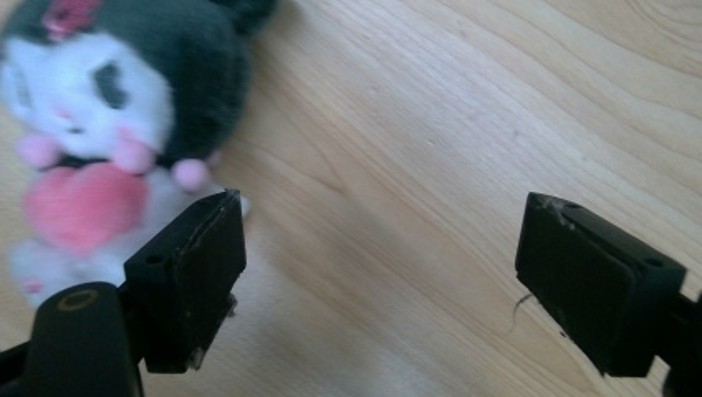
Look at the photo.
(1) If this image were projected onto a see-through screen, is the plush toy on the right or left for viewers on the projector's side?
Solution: left
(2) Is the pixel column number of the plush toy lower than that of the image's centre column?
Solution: yes
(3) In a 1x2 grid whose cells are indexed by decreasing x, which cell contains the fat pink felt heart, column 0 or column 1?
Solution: column 1
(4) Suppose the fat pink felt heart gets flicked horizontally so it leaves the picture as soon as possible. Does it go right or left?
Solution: left
